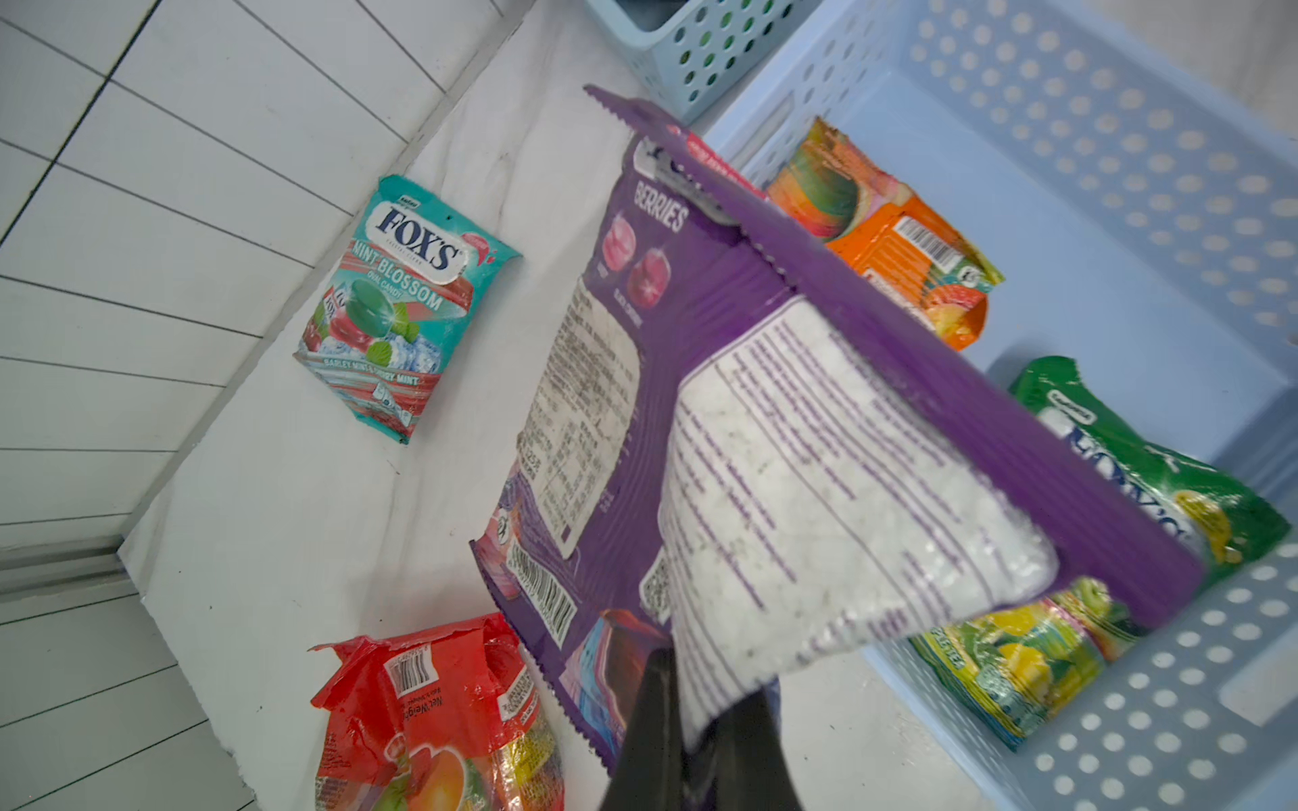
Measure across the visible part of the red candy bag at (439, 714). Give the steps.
Real size ≈ 13.3 cm
Endpoints: (330, 718), (540, 711)
Size in pixels = √((540 - 330)² + (718 - 711)²) = 210 px
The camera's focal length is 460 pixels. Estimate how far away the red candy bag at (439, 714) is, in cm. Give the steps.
Distance from the camera = focal length · real size / size in pixels = 460 · 13.3 / 210 = 29.1 cm
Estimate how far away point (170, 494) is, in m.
0.39
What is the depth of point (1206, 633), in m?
0.21
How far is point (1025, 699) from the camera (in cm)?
23.5
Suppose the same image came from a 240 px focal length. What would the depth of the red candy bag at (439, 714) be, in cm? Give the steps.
Distance from the camera = focal length · real size / size in pixels = 240 · 13.3 / 210 = 15.2 cm
